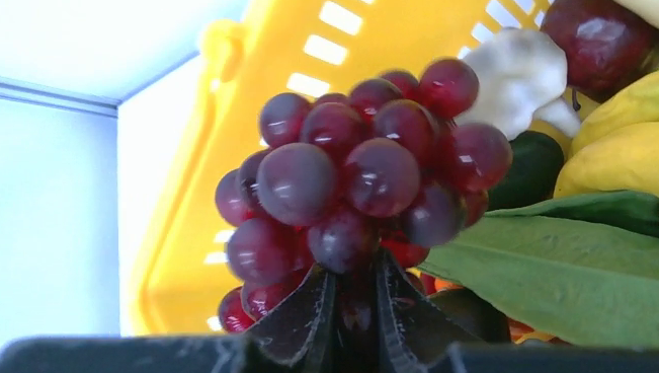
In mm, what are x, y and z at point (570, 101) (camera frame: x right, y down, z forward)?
(152, -54, 266)

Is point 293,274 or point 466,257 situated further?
point 466,257

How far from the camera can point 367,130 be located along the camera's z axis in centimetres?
13.3

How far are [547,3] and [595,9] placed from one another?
1.63 inches

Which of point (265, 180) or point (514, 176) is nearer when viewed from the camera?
point (265, 180)

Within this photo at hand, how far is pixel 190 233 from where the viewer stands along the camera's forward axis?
21.0 cm

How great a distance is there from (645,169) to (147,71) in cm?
76.8

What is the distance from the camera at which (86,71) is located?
760 millimetres

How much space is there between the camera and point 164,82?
2.474 feet

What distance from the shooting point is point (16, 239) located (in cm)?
77.6

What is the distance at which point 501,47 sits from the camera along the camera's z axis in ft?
0.771

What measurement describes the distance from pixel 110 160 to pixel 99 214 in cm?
11.2

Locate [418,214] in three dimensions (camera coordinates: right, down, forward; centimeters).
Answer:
(2.5, 0.8, 12.2)

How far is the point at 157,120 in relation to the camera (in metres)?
0.761

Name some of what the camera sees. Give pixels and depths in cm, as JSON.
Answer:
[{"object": "grapes", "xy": [357, 175], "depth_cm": 11.5}]

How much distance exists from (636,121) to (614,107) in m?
0.018

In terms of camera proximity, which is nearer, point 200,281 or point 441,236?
point 441,236

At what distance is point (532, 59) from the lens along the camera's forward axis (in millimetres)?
233
